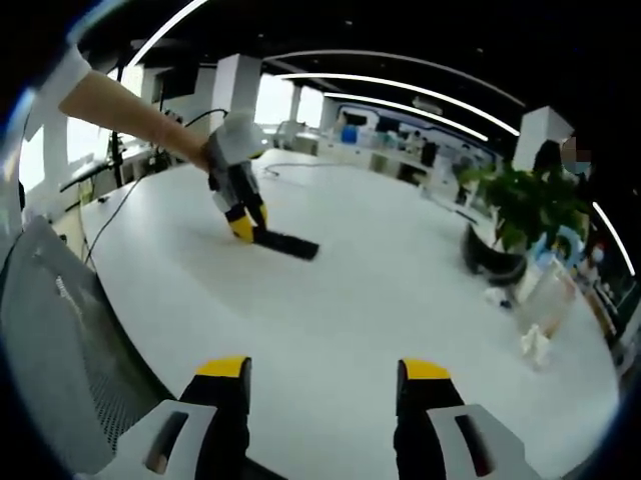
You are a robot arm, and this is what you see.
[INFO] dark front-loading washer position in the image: not in frame
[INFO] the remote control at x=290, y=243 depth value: 348 millimetres
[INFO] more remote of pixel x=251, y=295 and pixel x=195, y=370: pixel x=251, y=295
